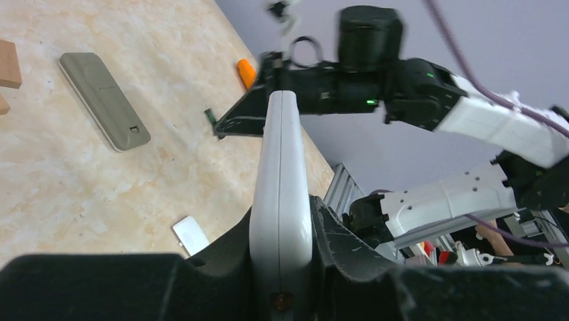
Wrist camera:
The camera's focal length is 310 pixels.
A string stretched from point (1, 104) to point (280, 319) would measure 355 millimetres.
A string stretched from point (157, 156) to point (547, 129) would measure 504 millimetres.
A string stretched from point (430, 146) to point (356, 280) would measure 826 millimetres.
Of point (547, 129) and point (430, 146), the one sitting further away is point (430, 146).
